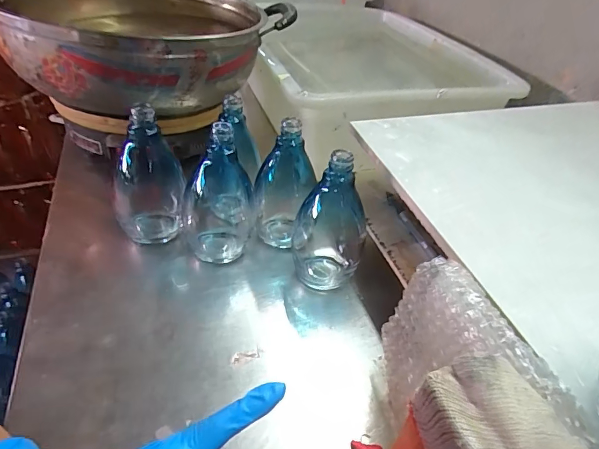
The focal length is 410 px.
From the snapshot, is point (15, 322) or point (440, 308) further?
point (15, 322)

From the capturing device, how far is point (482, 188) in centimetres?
36.1

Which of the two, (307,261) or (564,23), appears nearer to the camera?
(307,261)

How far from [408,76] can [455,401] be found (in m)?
0.676

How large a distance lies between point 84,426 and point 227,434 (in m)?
0.152

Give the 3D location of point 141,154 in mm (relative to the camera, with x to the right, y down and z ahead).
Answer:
(-159, -71, 432)

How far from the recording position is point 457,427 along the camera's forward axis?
185 millimetres

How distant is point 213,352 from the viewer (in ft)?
1.180

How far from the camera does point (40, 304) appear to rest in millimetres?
390

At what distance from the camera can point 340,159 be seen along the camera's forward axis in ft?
1.215

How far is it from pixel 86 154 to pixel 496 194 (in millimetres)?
530

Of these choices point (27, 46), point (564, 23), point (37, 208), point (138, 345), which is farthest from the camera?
point (37, 208)

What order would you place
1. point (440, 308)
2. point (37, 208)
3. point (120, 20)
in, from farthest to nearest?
point (37, 208) → point (120, 20) → point (440, 308)

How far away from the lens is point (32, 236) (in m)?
1.225

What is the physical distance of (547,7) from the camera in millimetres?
679

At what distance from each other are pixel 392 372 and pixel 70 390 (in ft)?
0.817

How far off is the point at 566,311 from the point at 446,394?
13.3cm

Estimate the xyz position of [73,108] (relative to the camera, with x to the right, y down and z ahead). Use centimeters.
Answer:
(-27.7, -14.3, 52.8)

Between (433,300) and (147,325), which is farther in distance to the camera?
(147,325)

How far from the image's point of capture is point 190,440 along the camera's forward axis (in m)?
0.206

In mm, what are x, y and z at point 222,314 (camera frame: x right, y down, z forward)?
(-72, 85, 393)

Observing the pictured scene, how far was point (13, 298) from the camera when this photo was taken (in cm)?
96.3

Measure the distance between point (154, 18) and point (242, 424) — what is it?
2.266ft
